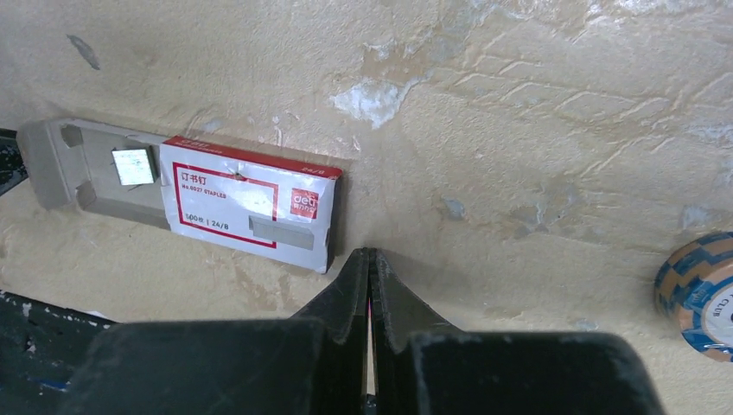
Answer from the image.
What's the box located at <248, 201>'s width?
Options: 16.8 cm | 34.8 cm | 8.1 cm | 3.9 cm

3.9 cm

